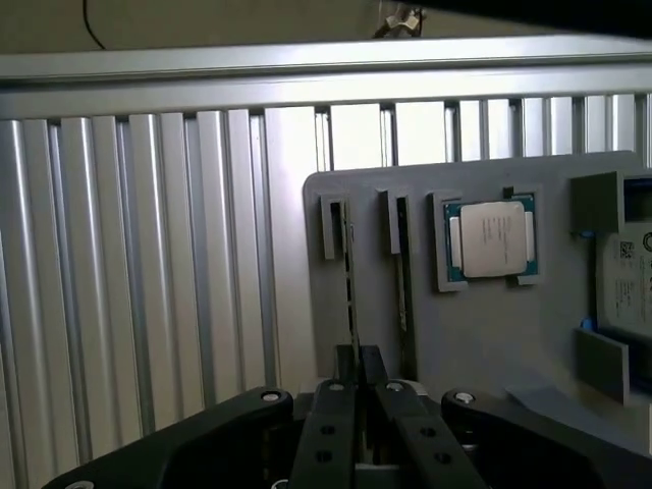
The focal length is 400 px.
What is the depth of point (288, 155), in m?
0.242
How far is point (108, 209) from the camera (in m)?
0.241
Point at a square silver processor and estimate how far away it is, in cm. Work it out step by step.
Location: (494, 239)
Opposite edges: (495, 202), (498, 275)
Size in pixels = √((498 - 495)² + (275 - 202)²) = 73 px
Real size ≈ 4.2 cm
Depth = focal length × real size / size in pixels = 400 × 4.2 / 73 = 23.0 cm
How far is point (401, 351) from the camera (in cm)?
24.1
